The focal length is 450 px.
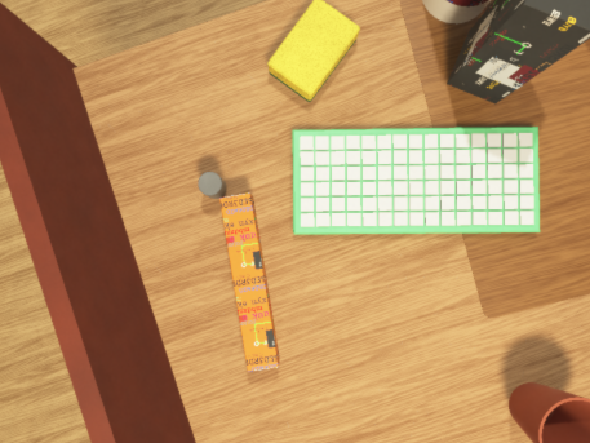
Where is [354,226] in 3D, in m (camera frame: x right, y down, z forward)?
(0.072, 0.007, 0.555)

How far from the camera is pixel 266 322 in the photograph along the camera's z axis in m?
0.52

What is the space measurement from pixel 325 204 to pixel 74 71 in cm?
36.9

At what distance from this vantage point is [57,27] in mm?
1281

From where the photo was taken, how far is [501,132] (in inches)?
22.15

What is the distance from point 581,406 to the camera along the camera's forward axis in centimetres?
50.7

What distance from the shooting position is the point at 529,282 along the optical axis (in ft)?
1.86

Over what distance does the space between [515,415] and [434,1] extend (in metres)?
0.51

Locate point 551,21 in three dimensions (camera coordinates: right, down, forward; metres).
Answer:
(0.219, -0.170, 0.398)

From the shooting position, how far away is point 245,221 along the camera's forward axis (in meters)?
0.53

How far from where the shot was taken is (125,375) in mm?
429

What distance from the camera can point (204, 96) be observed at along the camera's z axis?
0.58m

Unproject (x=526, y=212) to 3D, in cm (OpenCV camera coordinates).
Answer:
(27.9, -1.0, 55.5)

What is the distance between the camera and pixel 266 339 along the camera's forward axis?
520mm

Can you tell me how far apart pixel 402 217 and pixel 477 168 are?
0.11 m
